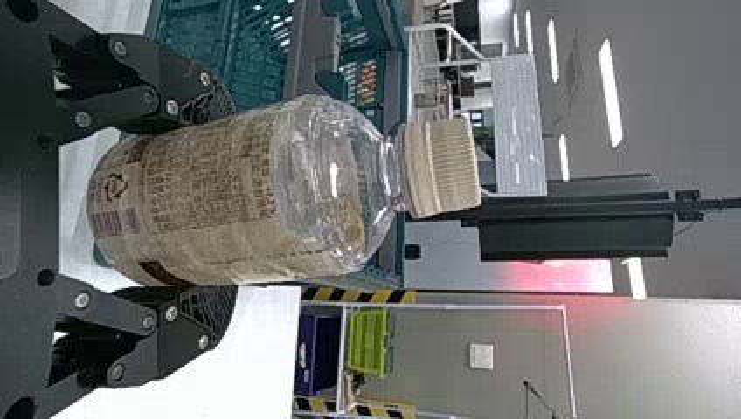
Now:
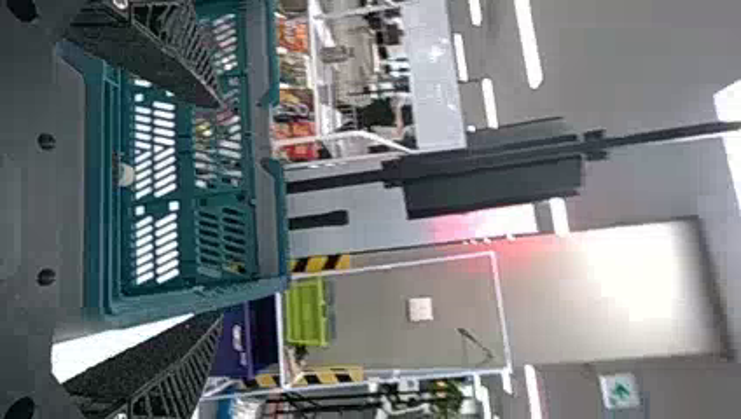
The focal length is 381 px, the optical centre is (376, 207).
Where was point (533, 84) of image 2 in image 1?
[614, 142]
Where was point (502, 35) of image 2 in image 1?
[582, 92]
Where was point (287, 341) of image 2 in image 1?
[347, 366]
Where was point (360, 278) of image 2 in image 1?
[423, 315]
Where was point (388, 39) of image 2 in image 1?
[463, 91]
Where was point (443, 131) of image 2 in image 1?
[524, 179]
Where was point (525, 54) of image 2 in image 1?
[607, 112]
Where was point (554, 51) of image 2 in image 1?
[640, 110]
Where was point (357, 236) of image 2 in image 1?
[427, 273]
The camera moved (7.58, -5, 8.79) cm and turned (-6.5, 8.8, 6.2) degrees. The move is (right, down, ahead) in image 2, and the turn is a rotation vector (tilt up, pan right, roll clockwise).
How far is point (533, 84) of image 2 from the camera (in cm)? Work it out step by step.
Same point in image 1: (614, 142)
Lens distortion: small
Without the rotation = (614, 142) rotated by (6.5, -8.8, -6.2) degrees = (535, 82)
Disparity in x = 535 − 533 = 2 px, too small to triangulate
Depth by eye ≈ 441.8 cm
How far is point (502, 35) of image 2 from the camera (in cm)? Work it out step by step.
Same point in image 1: (582, 92)
Lens distortion: small
Without the rotation = (582, 92) rotated by (6.5, -8.8, -6.2) degrees = (504, 34)
Disparity in x = 504 − 502 = 2 px, too small to triangulate
Depth by eye ≈ 563.5 cm
